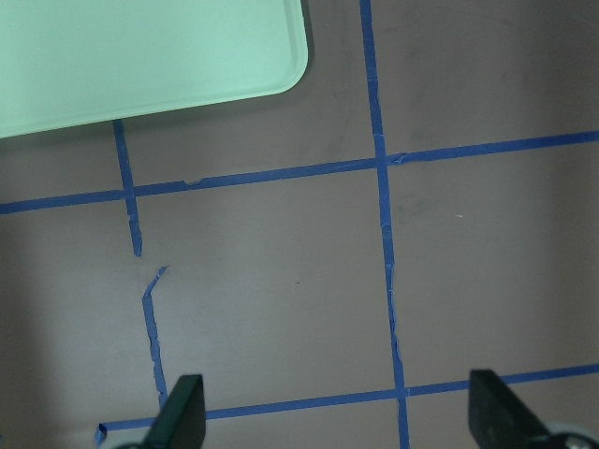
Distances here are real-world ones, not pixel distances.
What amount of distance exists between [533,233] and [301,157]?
0.241 meters

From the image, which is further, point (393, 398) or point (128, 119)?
point (393, 398)

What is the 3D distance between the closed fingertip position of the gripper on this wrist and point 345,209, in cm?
27.5

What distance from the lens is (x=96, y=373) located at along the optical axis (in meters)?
0.440

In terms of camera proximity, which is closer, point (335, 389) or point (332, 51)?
point (332, 51)

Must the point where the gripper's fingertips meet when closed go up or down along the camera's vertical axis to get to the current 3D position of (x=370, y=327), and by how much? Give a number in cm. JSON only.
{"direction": "down", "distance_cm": 4.4}

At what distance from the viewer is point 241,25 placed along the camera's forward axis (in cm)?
39.7

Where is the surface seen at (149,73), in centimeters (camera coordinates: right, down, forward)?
(-14.0, -14.2, 40.0)

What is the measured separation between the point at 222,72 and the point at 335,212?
0.555 feet

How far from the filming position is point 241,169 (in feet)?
1.369

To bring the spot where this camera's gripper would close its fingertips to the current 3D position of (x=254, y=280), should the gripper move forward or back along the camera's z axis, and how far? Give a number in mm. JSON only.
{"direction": "forward", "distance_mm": 271}

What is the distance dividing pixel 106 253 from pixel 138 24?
0.217m

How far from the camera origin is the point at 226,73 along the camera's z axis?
403 millimetres

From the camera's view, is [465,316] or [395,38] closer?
[395,38]

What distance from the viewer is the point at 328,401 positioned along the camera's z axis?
1.470 ft

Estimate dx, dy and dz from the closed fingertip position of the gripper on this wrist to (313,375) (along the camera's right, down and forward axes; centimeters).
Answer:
(0.0, 9.4, 28.4)

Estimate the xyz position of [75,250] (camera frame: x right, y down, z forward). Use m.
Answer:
(-0.221, 0.023, 0.425)

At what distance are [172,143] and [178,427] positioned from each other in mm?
338

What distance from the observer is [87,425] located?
447mm

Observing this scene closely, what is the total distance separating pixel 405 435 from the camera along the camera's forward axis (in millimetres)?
454

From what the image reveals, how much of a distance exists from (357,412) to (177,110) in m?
0.352

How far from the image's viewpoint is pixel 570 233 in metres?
0.430

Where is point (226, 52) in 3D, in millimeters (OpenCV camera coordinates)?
(-69, -161, 401)

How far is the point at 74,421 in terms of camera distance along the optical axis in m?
0.446

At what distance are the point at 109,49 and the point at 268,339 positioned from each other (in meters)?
0.314
